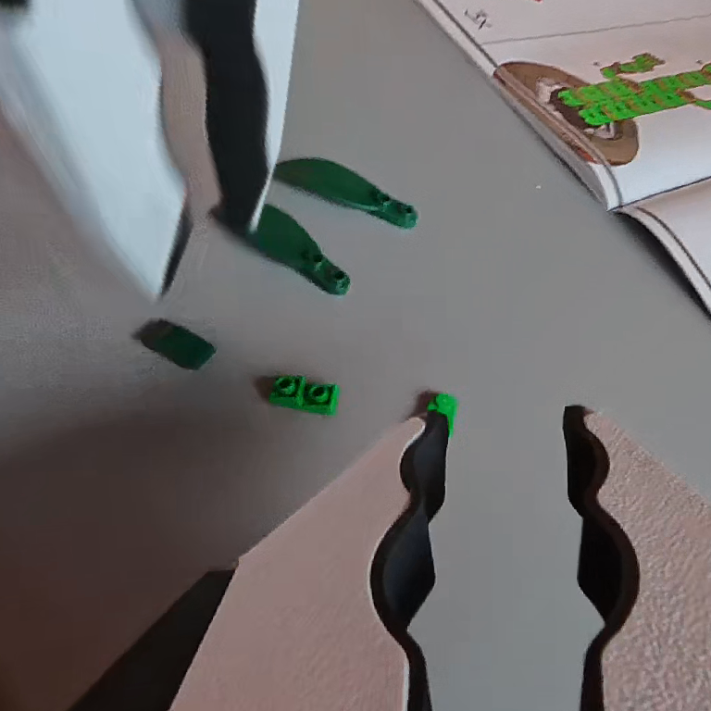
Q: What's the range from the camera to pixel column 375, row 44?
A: 32.3 centimetres.
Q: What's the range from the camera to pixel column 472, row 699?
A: 16.0 centimetres.
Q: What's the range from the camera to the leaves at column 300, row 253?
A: 23.8 centimetres.
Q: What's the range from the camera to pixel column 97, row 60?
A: 14.6 centimetres.
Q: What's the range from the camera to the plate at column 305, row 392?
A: 20.9 centimetres.
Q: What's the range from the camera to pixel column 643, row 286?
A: 25.6 centimetres.
